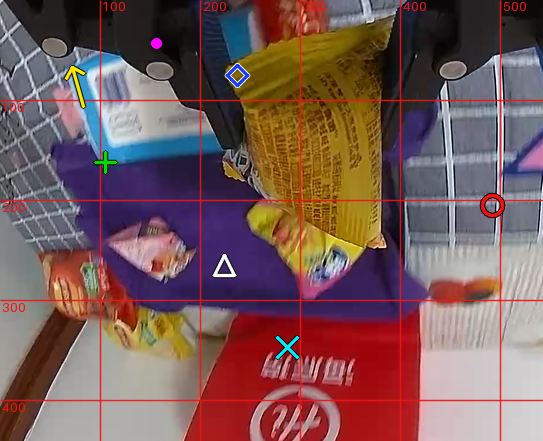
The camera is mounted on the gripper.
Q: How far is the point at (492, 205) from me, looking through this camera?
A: Approximately 0.266 m.
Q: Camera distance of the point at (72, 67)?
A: Approximately 0.233 m.
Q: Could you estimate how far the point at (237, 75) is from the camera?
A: Approximately 0.095 m.
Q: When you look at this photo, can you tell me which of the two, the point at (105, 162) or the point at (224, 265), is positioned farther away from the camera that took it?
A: The point at (224, 265).
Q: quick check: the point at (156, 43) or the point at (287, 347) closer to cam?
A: The point at (156, 43).
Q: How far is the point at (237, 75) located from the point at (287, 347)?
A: Approximately 0.331 m.
